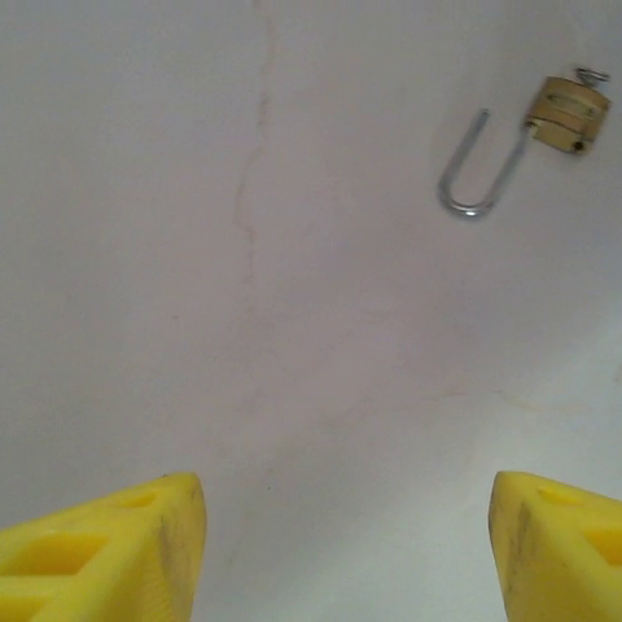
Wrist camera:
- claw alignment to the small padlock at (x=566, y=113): Right by 9.3 cm and up by 5.5 cm
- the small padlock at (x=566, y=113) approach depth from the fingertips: 15.8 cm
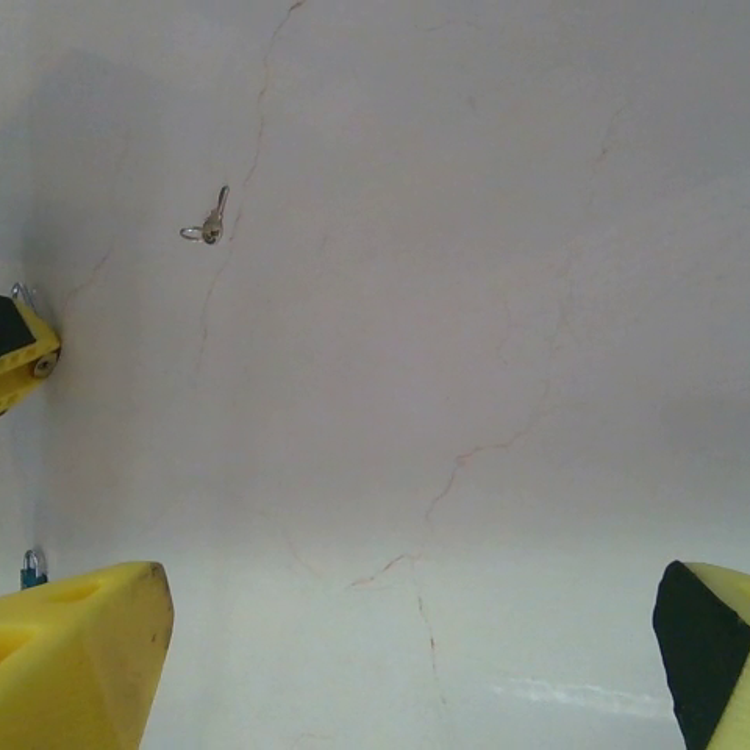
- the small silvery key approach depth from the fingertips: 24.3 cm
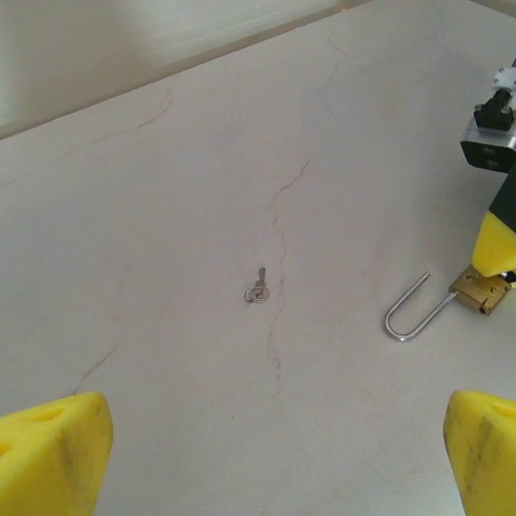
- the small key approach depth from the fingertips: 19.0 cm
